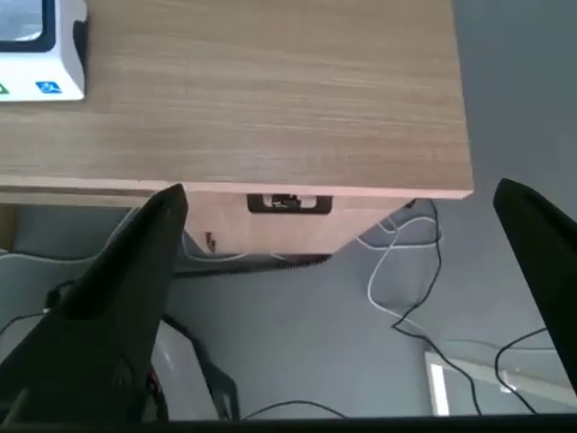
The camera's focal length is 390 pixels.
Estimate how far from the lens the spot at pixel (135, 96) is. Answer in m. 0.406 m
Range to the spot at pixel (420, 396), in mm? 1096 mm
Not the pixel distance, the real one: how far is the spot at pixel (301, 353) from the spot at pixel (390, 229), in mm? 455 mm
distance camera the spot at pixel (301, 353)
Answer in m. 1.087 m
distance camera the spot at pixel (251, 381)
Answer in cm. 105.1 cm
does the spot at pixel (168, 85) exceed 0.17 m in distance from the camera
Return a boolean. true
